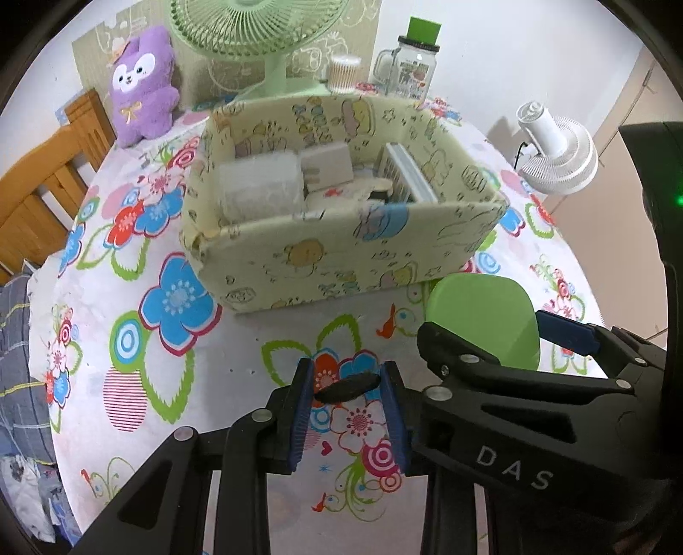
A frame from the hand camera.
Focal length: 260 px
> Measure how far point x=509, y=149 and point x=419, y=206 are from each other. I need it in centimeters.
about 93.8 centimeters
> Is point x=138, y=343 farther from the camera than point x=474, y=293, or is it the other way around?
point x=138, y=343
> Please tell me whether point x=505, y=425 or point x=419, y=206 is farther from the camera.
point x=419, y=206
